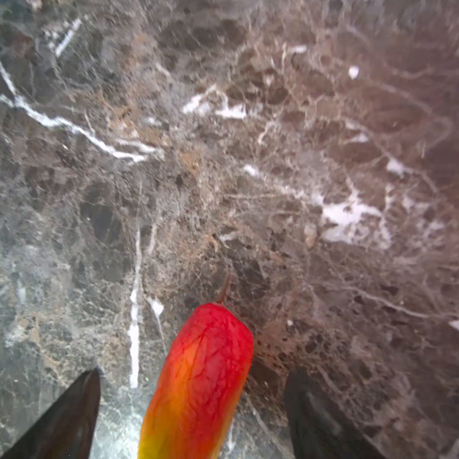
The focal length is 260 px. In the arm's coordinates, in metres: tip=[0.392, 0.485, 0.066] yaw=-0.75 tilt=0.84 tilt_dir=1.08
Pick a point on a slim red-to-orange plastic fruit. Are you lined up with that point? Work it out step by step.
Slim red-to-orange plastic fruit: at (189, 415)
Going straight down, the gripper lands at: (195, 378)
Error right in the picture ≈ -0.002 m
Error up in the picture ≈ -0.011 m
Picture right, in the arm's axes = (cos(yaw), sin(yaw)) = (cos(-0.75), sin(-0.75)) = (0.732, -0.682)
Picture up, in the arm's axes = (-sin(yaw), cos(yaw)) = (0.682, 0.732)
Move = error right * picture right + error up * picture up = -0.002 * (0.732, -0.682) + (-0.011) * (0.682, 0.732) = (-0.009, -0.007) m
Goal = tip + move = (0.392, 0.485) + (-0.009, -0.007) = (0.383, 0.478) m
Length of the move = sqrt((-0.009)^2 + (-0.007)^2) = 0.011 m
Lined up (within 0.02 m)? 0.011 < 0.02, so yes
